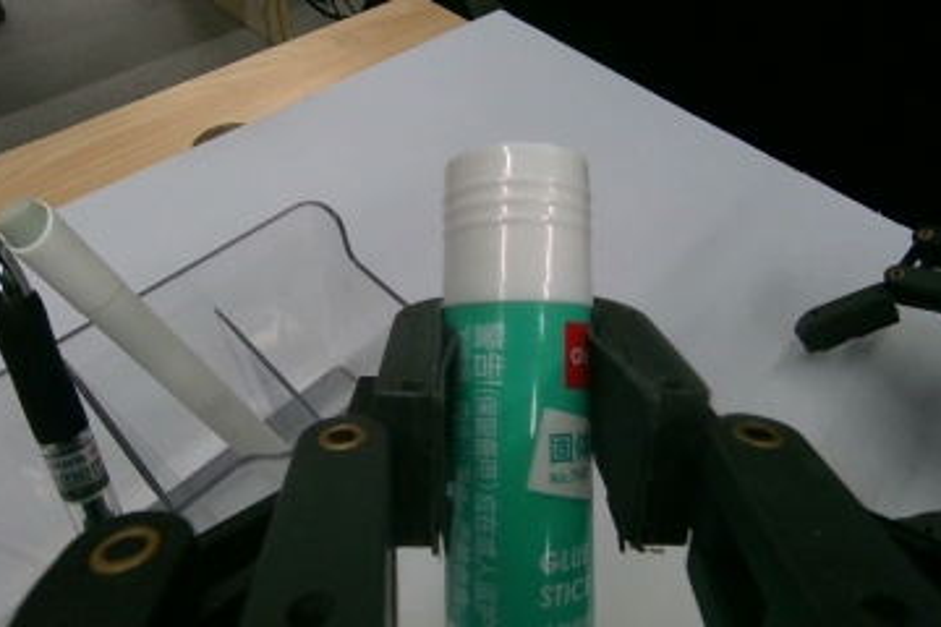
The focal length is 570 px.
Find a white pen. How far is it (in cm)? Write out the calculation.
Position in the image: (124, 314)
Endpoints: (123, 352), (158, 317)
Size in the image = √((158 − 123)² + (352 − 317)²) = 49 px
True size ≈ 1.3 cm
Distance = focal length × true size / size in the image = 570 × 1.3 / 49 = 15.1 cm
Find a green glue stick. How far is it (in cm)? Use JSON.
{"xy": [516, 380], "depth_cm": 7.5}
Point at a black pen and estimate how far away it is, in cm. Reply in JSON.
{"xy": [40, 380], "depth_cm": 13.8}
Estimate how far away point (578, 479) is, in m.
0.08
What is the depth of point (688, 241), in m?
0.33
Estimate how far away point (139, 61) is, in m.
1.44
